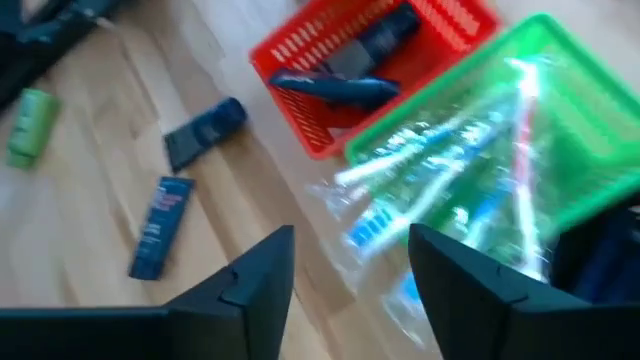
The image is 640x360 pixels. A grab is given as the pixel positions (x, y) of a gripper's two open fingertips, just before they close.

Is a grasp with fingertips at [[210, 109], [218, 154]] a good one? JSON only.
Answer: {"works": true}

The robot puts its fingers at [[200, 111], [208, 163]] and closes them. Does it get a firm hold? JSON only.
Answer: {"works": true}

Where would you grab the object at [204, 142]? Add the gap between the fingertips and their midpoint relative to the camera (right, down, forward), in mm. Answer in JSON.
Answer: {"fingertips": [[194, 104], [211, 171]], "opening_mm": 77, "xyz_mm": [-124, -43, 324]}

